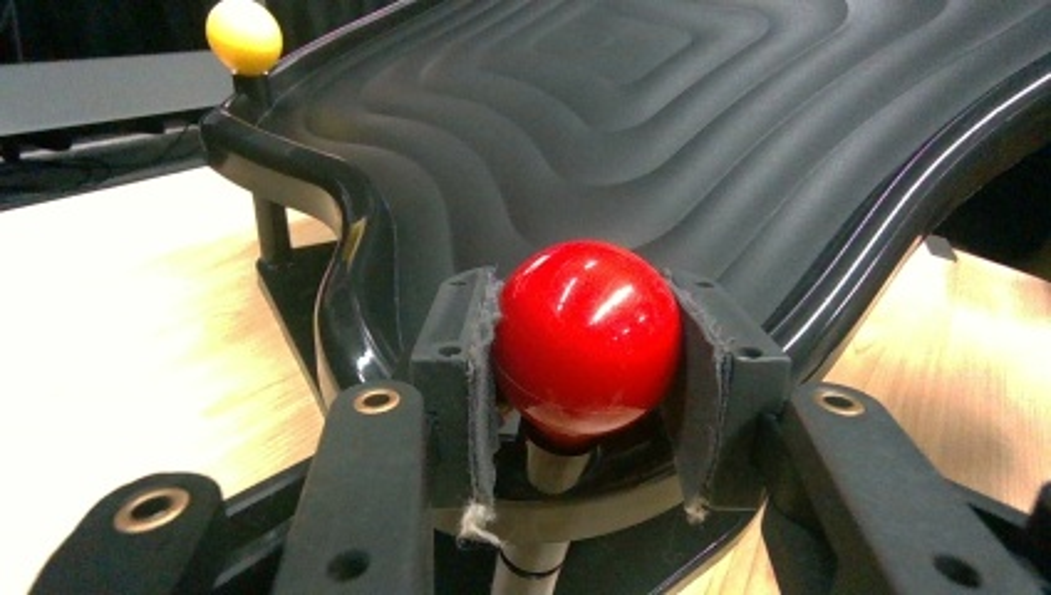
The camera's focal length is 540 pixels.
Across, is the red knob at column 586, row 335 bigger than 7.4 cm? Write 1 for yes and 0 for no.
0
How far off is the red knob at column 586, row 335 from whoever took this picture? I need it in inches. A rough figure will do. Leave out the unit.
3
